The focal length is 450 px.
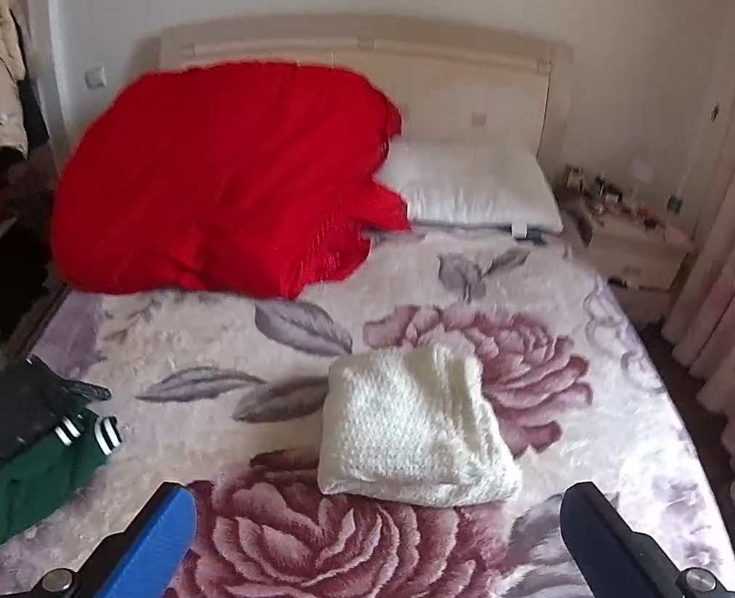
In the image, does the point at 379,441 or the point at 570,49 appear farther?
the point at 570,49

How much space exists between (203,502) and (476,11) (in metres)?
1.41

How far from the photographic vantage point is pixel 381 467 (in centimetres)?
50.6

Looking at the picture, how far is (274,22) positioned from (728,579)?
1.65 metres

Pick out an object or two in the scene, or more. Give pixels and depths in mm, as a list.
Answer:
- folded white sweater (416, 428): 554 mm

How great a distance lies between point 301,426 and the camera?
62.4 cm

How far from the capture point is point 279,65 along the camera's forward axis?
1.04 metres

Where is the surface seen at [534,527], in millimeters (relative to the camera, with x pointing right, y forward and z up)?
(215, 495, -288)

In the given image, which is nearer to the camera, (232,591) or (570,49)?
(232,591)

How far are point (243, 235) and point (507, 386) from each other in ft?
1.84

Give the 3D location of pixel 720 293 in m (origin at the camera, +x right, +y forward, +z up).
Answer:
(1.208, 1.206, 0.058)

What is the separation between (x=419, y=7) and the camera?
115.2 centimetres

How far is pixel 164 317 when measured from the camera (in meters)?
0.80

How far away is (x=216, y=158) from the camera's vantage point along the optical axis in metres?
0.89

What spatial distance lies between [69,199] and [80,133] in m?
0.73

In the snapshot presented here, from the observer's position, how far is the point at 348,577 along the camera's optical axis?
438 mm

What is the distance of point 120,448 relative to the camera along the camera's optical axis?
56.1 cm

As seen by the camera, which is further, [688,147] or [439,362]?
[688,147]
